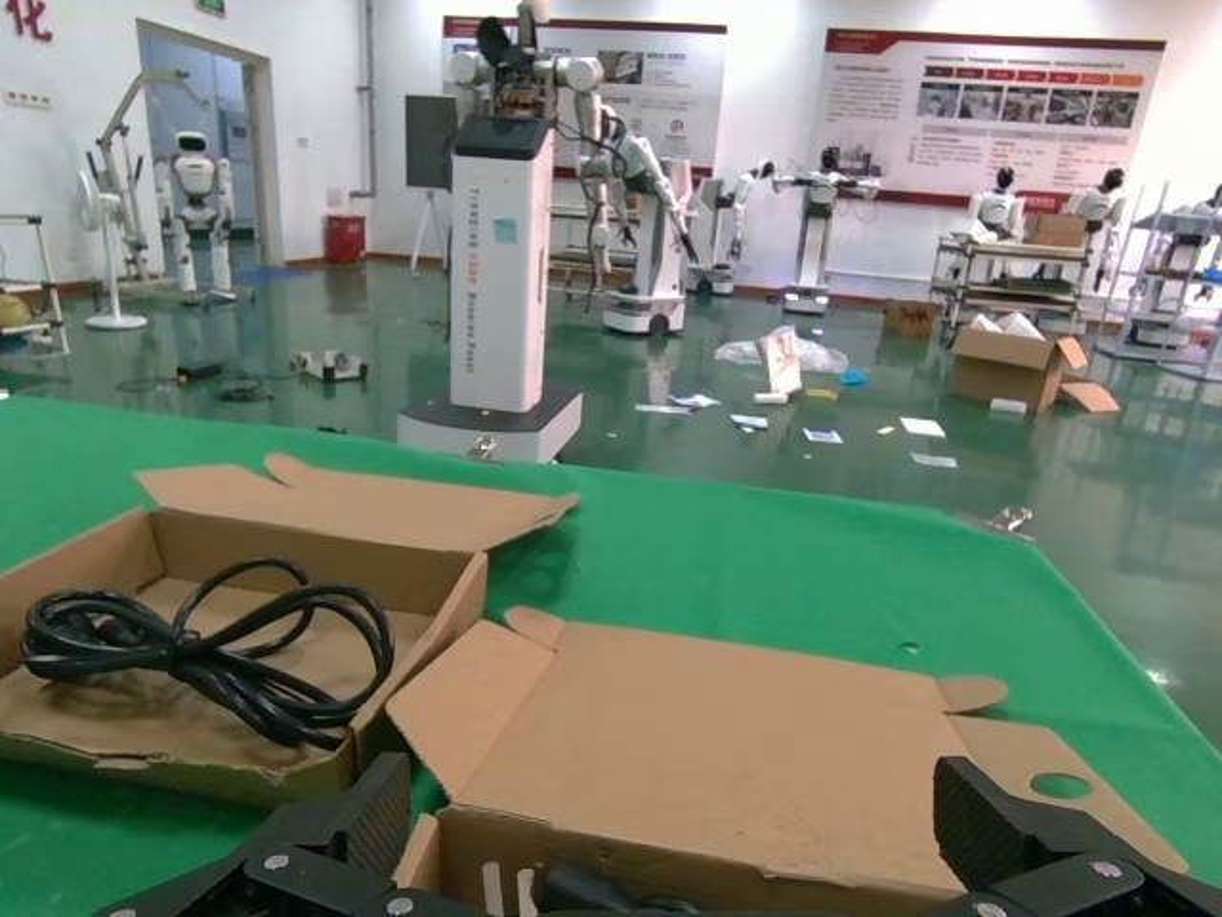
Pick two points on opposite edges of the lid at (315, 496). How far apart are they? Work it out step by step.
Actual span ~ 30.6 cm
Opposite edges: (140, 473), (543, 527)
Span in pixels = sqrt((543 - 140)**2 + (527 - 473)**2) = 407 px
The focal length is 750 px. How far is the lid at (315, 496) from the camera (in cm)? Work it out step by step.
Depth = focal length * actual span / span in pixels = 750 * 30.6 / 407 = 56.4 cm
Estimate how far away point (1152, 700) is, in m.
0.47
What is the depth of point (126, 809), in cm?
33.9
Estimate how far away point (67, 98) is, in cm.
484.9
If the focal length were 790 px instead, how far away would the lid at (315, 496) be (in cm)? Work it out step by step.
Depth = focal length * actual span / span in pixels = 790 * 30.6 / 407 = 59.4 cm
